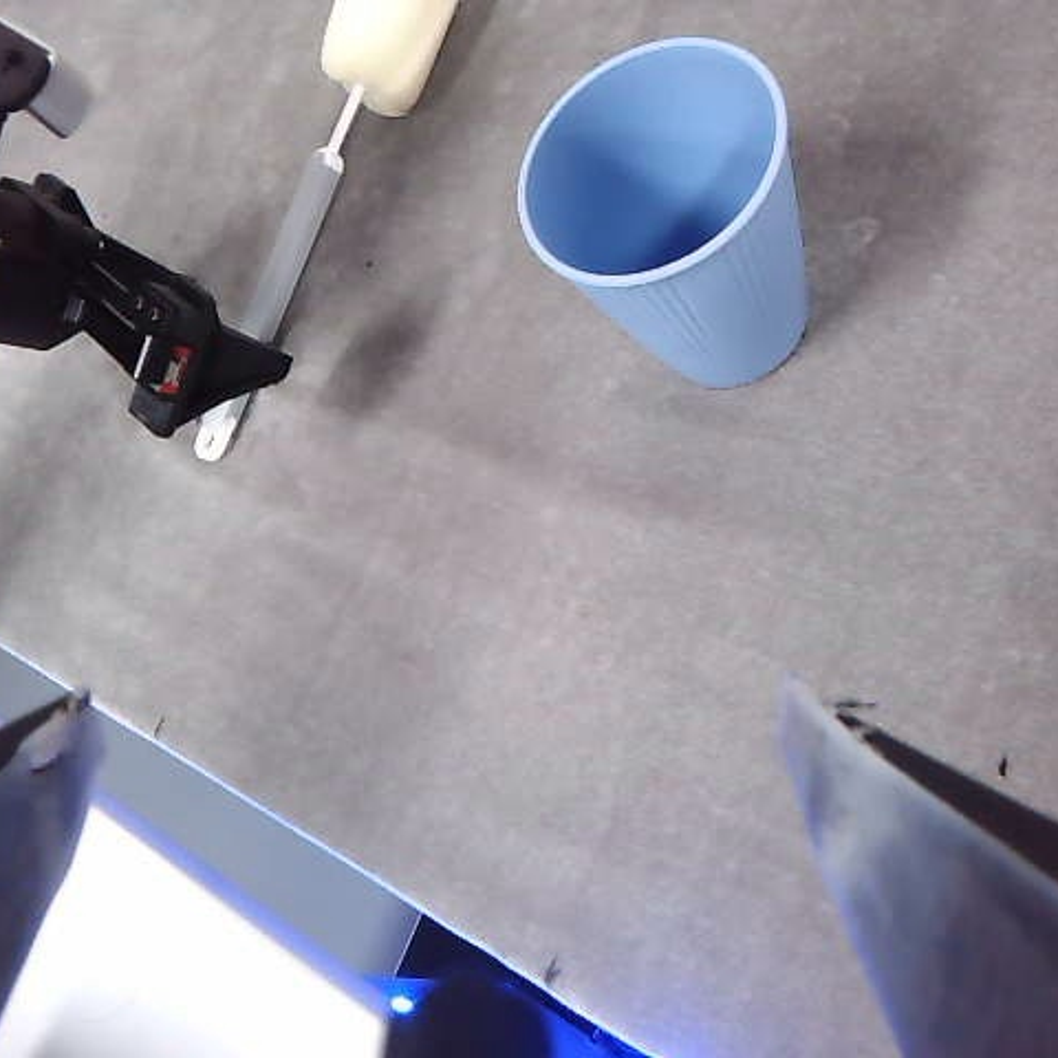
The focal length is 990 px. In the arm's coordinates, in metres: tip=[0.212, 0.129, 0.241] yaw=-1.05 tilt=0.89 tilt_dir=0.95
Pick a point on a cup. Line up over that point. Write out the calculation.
Cup: pixel (657, 192)
Spot straight below the gripper: (771, 865)
Offset right in the image ≈ -0.003 m
Offset up in the image ≈ 0.229 m
Image right, in the arm's axes = (cos(yaw), sin(yaw)) = (cos(-1.05), sin(-1.05)) = (0.498, -0.867)
Image up, in the arm's axes = (-sin(yaw), cos(yaw)) = (0.867, 0.498)
Move = offset right * image right + offset up * image up = -0.003 * (0.498, -0.867) + 0.229 * (0.867, 0.498) = (0.197, 0.117) m
Goal = tip + move = (0.212, 0.129) + (0.197, 0.117) = (0.409, 0.246) m
Length of the move = sqrt(0.197^2 + 0.117^2) = 0.229 m
Lined up already (within 0.02 m)? 0.229 >= 0.02, so no
